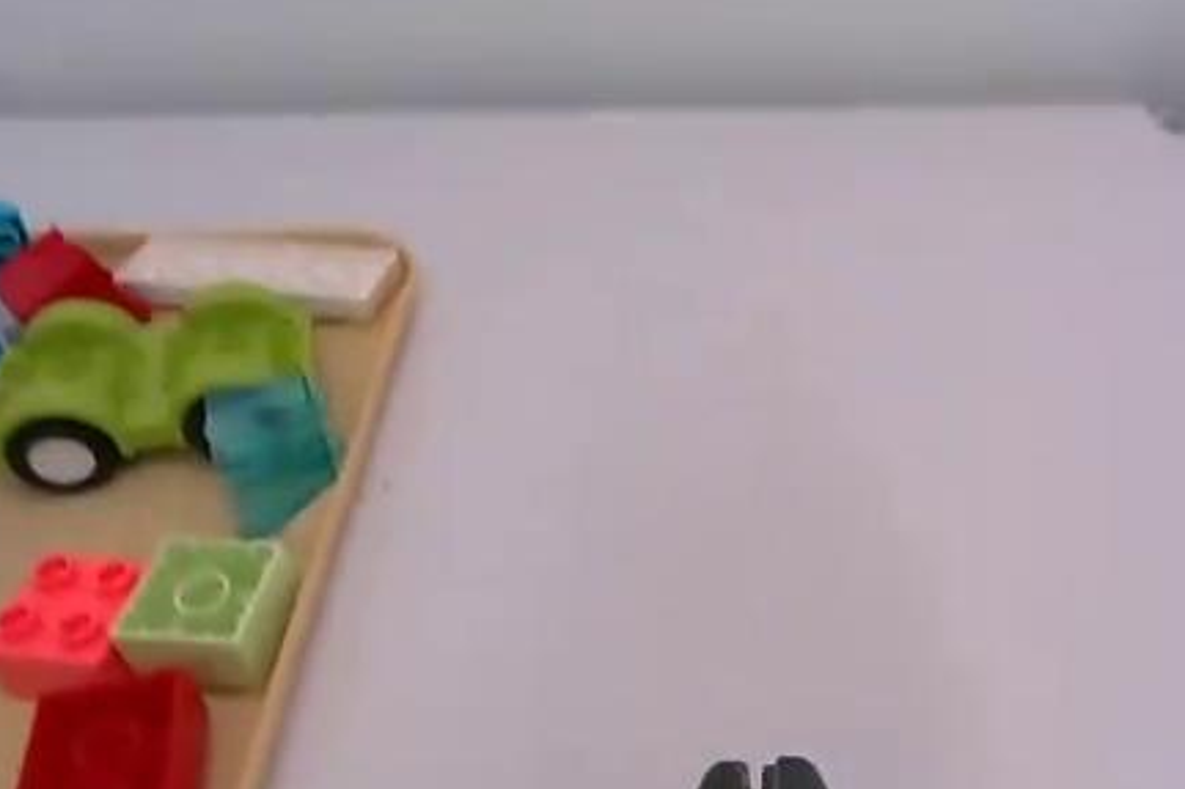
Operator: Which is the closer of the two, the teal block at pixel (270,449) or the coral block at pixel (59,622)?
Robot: The coral block, I think.
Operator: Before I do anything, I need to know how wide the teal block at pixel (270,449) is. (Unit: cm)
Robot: Close to 3.3 centimetres.
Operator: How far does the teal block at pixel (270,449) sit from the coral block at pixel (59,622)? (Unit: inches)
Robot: Roughly 2.8 inches in a straight line.
